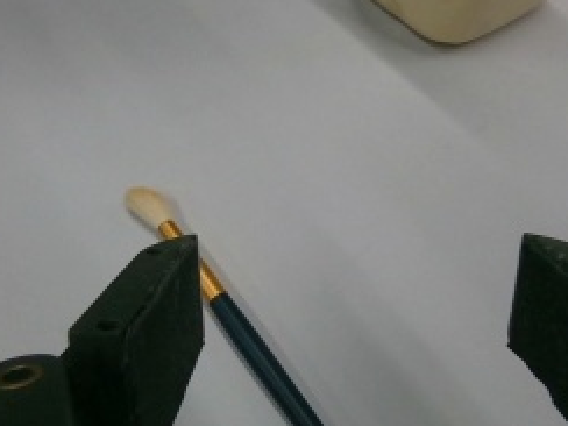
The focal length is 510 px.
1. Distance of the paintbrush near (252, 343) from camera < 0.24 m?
Yes
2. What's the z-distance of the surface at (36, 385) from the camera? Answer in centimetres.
6.4 cm
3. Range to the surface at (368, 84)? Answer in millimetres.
223 mm
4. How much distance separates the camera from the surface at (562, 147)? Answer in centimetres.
19.8 cm
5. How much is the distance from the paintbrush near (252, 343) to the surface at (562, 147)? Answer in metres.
0.145 m
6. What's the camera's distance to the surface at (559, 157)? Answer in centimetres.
19.6 cm
